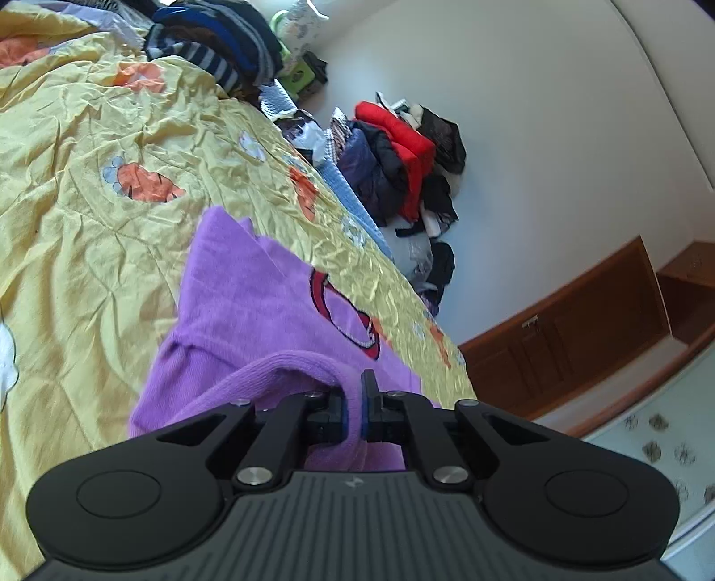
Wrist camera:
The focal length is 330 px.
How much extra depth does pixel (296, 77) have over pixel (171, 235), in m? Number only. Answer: 1.67
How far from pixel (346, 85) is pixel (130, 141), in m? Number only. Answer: 2.51
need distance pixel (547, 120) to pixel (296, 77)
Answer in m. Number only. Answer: 1.81
